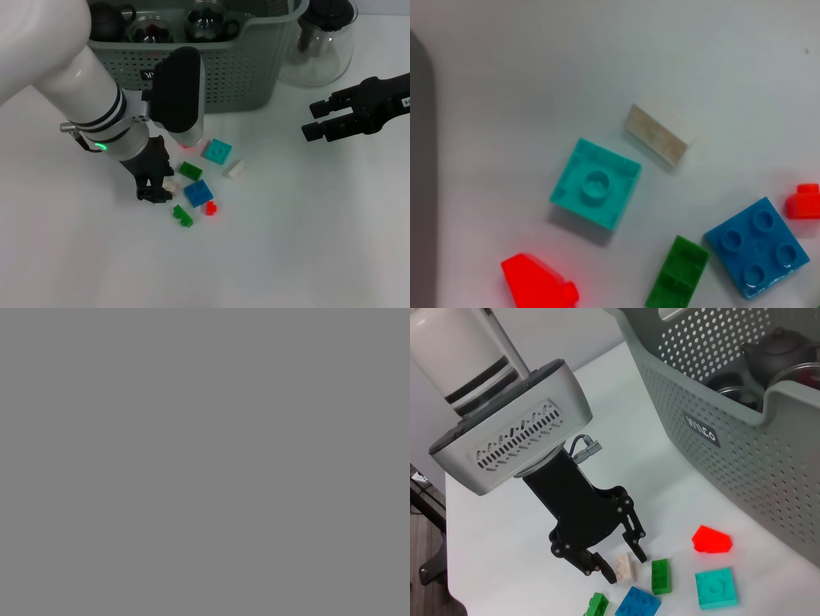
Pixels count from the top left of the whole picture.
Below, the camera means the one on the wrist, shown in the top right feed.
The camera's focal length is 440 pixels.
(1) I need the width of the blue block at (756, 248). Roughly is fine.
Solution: Approx. 3 cm.
